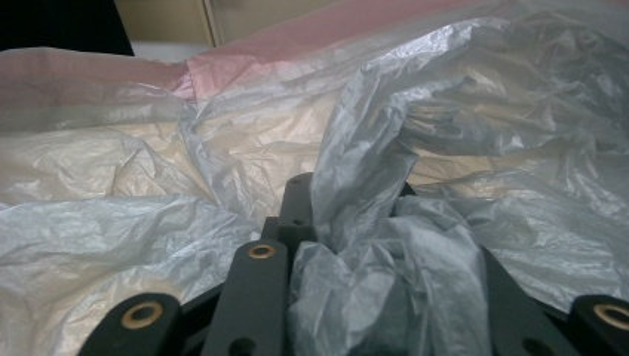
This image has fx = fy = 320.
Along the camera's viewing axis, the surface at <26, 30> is 1.18 meters out.
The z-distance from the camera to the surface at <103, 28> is 1.29 meters.
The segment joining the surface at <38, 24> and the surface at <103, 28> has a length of 0.20 meters.
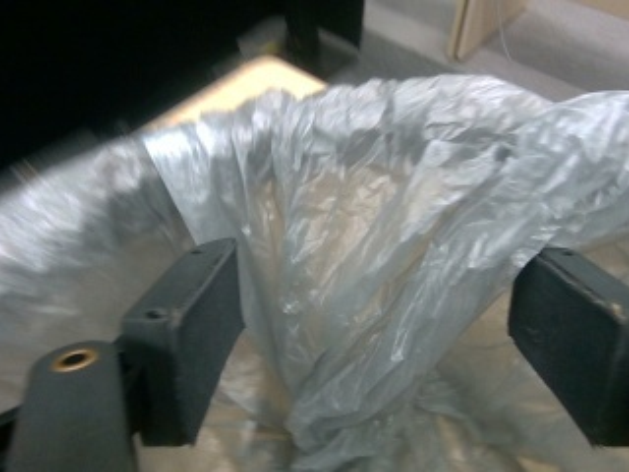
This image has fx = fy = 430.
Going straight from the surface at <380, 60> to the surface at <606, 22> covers 1.02 meters.
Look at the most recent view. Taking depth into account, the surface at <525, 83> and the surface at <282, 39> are 0.93 meters apart.
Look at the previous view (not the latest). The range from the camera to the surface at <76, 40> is 1.26 meters.
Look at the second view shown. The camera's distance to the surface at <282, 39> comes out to 1.61 meters.
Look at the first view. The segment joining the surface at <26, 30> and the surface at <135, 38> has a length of 0.56 meters.
